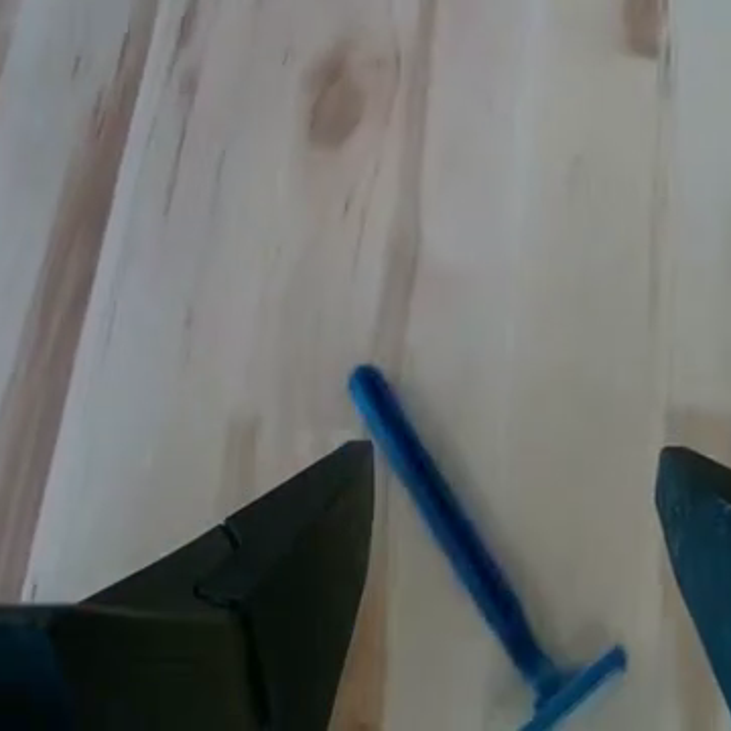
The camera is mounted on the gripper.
left-right and up-down from the gripper's centerline to the blue stick	0.020 meters right and 0.094 meters down
fingertips to the blue stick along approach axis	0.049 meters
